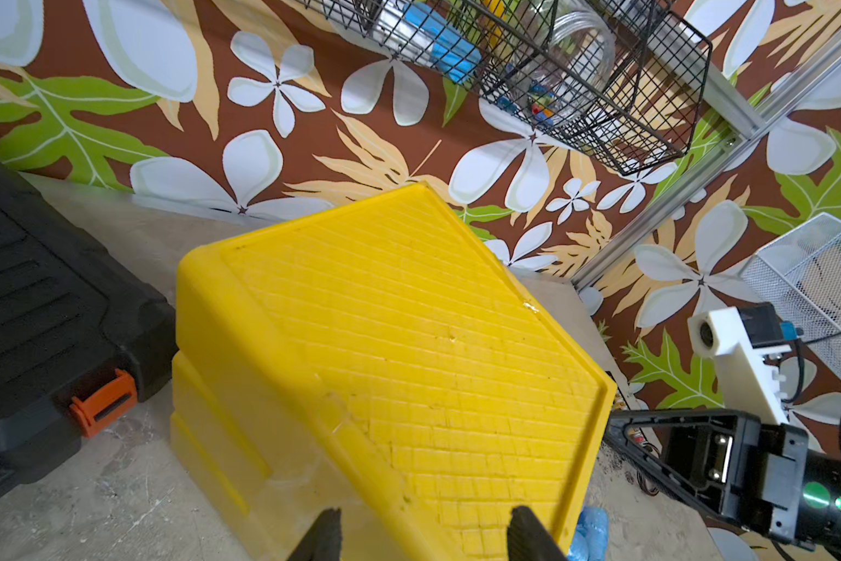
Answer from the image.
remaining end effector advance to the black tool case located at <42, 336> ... 5.6 in
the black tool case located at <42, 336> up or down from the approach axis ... down
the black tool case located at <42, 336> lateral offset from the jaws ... 9.8 in to the left
